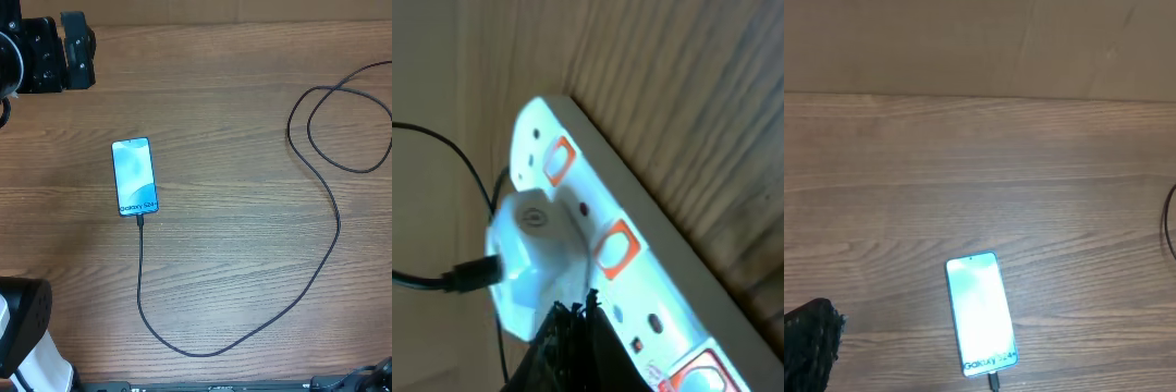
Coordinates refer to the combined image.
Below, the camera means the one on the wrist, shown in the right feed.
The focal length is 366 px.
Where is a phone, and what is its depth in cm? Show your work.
Position in the image: (980, 322)
Opposite edges: (953, 319), (1008, 308)
Size in pixels = sqrt((1008 - 953)^2 + (319 - 308)^2) = 56 px
True size: about 7.6 cm
Depth = focal length * true size / size in pixels = 366 * 7.6 / 56 = 49.7 cm
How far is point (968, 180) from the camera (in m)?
0.589
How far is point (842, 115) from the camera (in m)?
0.593
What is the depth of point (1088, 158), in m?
0.644
